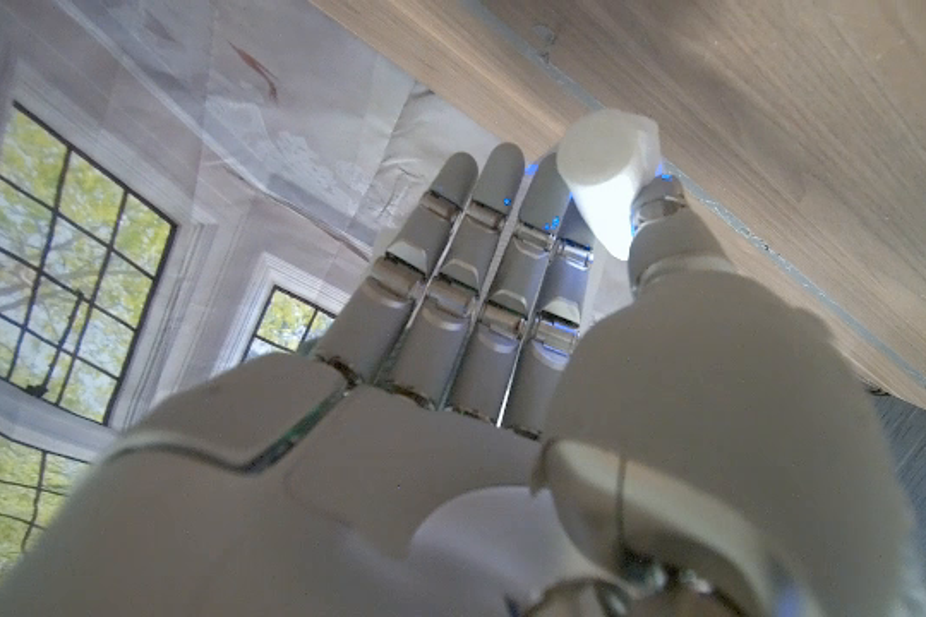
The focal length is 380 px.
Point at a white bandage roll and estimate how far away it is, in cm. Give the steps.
Position in the image: (609, 158)
Endpoints: (556, 160), (638, 190)
Size in pixels = √((638 − 556)² + (190 − 160)²) = 87 px
Physical size ≈ 2.4 cm
Distance from the camera = focal length × physical size ÷ size in pixels = 380 × 2.4 ÷ 87 = 10.5 cm
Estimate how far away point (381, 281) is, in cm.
10.3
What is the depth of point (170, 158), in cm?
42.0
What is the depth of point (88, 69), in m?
0.38
